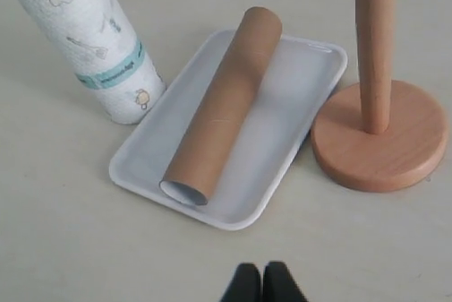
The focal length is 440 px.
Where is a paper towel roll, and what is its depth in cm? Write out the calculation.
Position in the image: (80, 15)
Edges: (65, 56), (122, 11)
Size in the image = √((122 - 65)² + (56 - 11)²) = 73 px
Real size ≈ 7.6 cm
Depth = focal length · real size / size in the image = 440 · 7.6 / 73 = 45.8 cm
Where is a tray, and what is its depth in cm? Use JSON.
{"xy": [306, 69], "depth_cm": 52.6}
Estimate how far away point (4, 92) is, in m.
0.641
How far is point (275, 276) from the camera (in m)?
0.107
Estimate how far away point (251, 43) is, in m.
0.498
